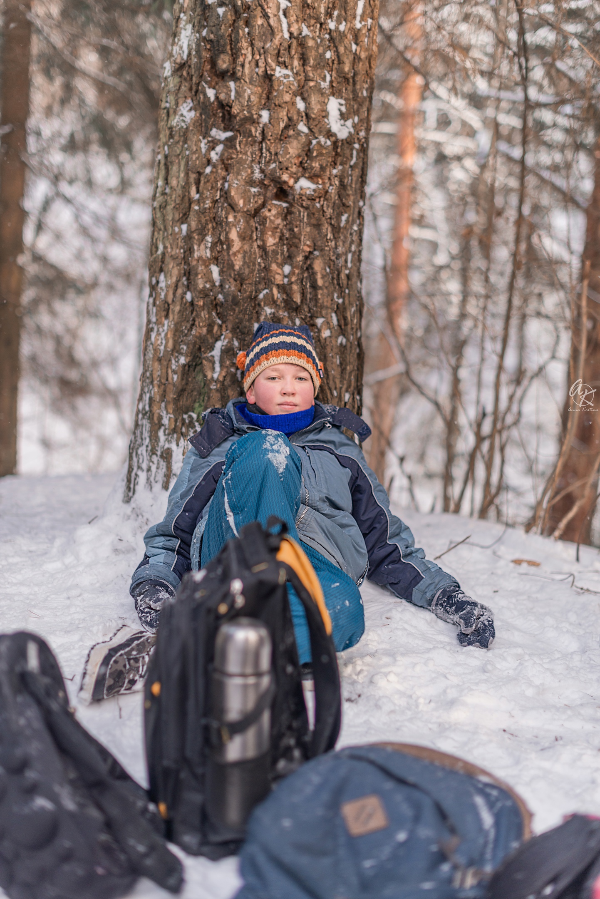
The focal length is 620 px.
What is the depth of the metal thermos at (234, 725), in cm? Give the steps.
Edge pixels: (242, 617), (236, 833)
True span parallel to the image plane ≈ 39.3 cm
Span in pixels = √((242 − 236)² + (833 − 617)²) = 216 px
Distance from the camera = focal length × true span ÷ span in pixels = 620 × 39.3 ÷ 216 = 112.8 cm
